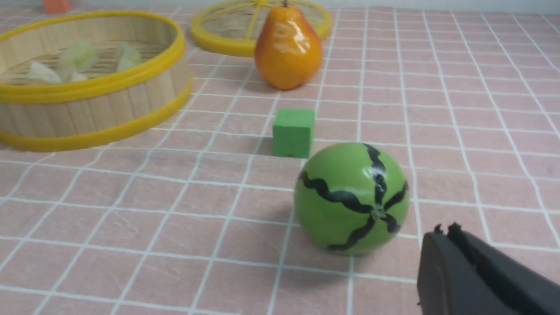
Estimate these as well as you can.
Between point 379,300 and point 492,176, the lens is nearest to point 379,300.
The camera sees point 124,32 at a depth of 531mm.
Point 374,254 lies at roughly 278mm from the camera.
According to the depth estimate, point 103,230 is 307mm from the camera.
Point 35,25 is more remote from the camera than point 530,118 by 83mm.
